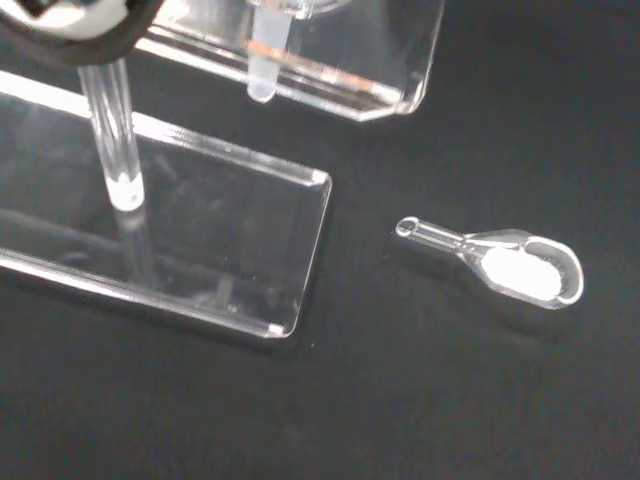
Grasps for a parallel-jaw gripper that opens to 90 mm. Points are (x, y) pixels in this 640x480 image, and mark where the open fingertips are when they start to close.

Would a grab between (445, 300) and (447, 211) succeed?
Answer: No

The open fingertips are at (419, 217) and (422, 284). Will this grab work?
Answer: No

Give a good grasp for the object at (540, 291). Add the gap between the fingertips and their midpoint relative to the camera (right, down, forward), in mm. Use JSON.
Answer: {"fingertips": [[497, 293], [513, 222]], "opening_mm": 46, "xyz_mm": [102, 9, 342]}

